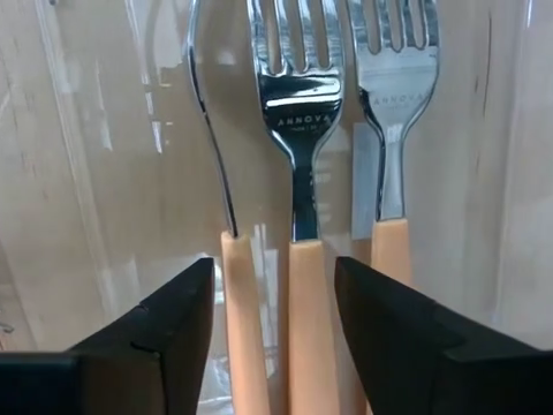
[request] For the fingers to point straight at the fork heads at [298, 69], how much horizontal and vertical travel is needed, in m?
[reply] 0.005 to the right; 0.057 up
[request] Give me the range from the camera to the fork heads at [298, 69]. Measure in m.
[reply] 0.104
